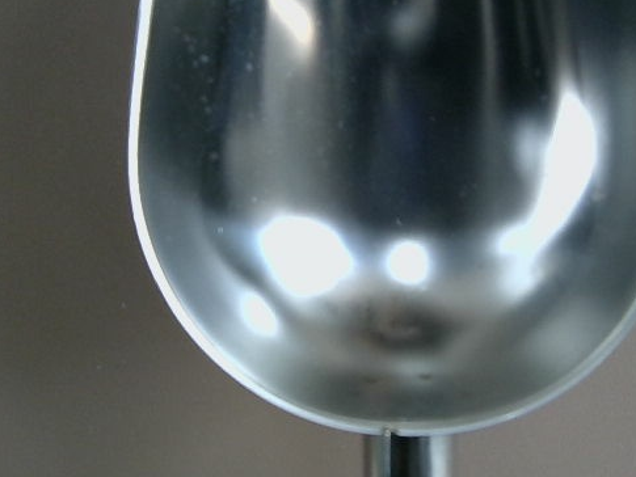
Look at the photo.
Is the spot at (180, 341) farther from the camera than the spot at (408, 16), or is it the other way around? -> the spot at (180, 341)
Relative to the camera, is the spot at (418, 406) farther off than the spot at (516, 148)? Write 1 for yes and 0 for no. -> 0
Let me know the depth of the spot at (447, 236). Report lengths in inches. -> 5.5 in
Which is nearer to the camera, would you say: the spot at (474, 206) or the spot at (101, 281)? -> the spot at (474, 206)
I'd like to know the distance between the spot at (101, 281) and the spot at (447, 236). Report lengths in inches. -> 4.6 in
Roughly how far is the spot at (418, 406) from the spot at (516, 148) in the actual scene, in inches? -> 2.5 in
